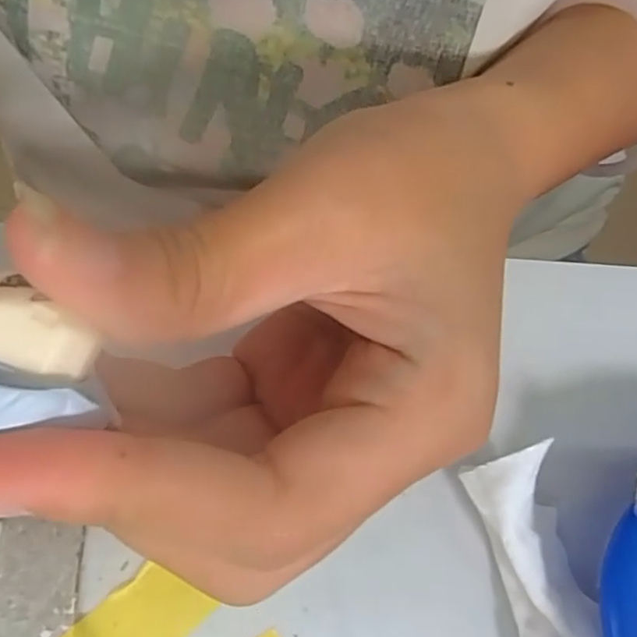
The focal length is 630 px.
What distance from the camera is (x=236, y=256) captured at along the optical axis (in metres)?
0.102

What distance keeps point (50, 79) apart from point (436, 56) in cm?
14.2

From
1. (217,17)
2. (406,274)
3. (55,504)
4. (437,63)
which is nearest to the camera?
(55,504)

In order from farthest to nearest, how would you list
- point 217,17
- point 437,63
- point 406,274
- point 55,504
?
point 217,17 → point 437,63 → point 406,274 → point 55,504

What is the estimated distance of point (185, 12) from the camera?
22.4 centimetres

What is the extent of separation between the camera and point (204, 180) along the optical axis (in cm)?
25.3

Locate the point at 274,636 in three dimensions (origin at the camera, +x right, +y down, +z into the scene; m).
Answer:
(-0.010, 0.074, 0.140)

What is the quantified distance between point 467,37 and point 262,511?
0.159 meters

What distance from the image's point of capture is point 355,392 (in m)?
0.102

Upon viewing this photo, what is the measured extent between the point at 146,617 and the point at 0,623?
0.032m

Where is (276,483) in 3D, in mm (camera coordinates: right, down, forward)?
(-6, 24, 87)

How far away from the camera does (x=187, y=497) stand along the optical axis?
8.3 centimetres

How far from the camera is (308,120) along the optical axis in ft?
0.762

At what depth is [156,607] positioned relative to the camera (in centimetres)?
14.5

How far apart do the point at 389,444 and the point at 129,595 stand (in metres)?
0.088

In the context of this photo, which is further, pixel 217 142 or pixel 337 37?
pixel 217 142

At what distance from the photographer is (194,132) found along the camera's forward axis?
0.245 metres

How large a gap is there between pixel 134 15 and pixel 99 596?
7.33 inches

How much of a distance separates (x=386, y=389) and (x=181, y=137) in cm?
17.8

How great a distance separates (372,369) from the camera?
103 millimetres

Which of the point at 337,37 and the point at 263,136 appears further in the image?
the point at 263,136

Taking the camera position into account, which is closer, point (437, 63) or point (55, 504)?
point (55, 504)

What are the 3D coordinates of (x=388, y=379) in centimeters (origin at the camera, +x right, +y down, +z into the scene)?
(1.2, 1.0, 10.0)
